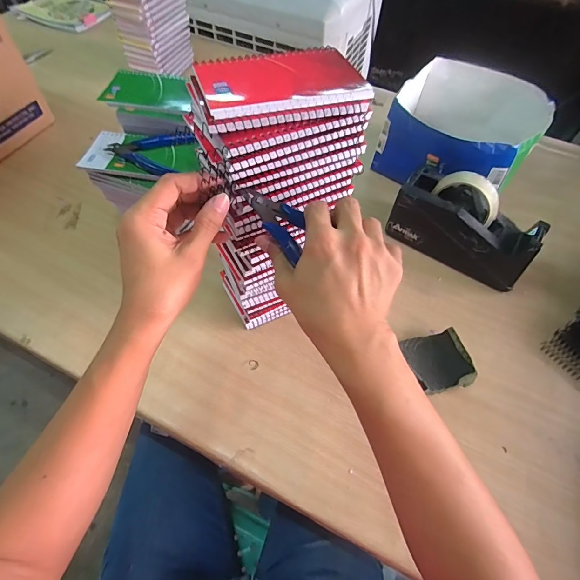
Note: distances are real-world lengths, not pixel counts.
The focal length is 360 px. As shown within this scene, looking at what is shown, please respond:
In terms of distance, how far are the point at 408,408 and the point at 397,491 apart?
64mm

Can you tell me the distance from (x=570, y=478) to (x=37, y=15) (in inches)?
62.39

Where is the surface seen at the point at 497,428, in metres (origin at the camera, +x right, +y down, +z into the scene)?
(0.246, 0.165, 0.426)

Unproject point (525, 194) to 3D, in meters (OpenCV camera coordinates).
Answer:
(0.445, -0.181, 0.679)

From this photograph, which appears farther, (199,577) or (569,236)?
(569,236)

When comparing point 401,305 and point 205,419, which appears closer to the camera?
point 205,419

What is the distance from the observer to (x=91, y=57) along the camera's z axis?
0.898 m

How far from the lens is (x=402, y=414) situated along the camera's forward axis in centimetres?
23.3

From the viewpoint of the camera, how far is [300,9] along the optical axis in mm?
896

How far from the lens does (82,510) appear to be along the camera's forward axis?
0.931ft

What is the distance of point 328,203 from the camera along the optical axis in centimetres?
28.3

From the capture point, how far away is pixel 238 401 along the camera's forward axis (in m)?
0.423

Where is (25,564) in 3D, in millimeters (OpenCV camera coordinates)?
(-186, 193, 254)

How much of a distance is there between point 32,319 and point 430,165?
2.039ft

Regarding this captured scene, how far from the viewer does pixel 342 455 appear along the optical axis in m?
0.395

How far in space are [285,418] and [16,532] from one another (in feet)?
0.812

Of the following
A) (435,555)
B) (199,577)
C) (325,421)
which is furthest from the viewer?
(199,577)

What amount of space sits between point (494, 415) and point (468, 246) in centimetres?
22.7

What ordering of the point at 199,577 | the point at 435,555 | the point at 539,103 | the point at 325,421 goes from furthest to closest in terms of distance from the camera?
the point at 539,103 → the point at 199,577 → the point at 325,421 → the point at 435,555

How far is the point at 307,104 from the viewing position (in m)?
0.275

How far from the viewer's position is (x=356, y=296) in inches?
9.68

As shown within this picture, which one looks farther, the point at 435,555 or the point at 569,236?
the point at 569,236

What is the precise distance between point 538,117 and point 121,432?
29.01 inches
